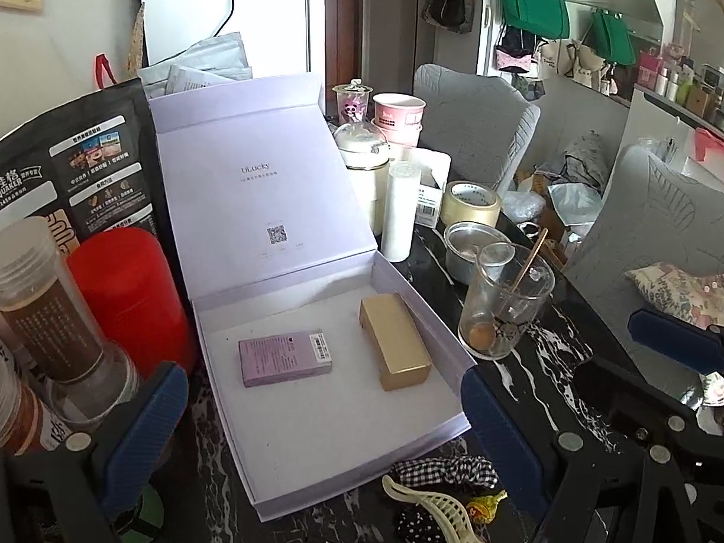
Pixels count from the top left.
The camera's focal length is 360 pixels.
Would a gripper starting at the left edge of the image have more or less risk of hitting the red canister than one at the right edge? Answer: more
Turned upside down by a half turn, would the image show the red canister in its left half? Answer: no
